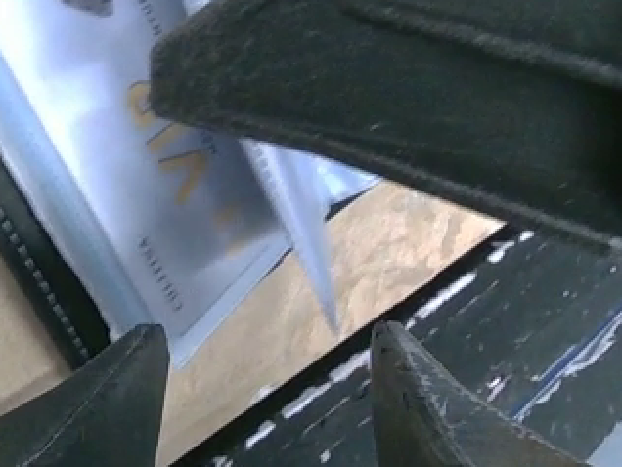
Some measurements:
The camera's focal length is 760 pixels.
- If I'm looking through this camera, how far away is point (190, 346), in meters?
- 0.173 m.
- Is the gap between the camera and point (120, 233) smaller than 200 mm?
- Yes.
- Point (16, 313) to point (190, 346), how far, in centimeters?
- 3.9 cm.
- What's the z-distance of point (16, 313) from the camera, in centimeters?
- 15.4 cm.
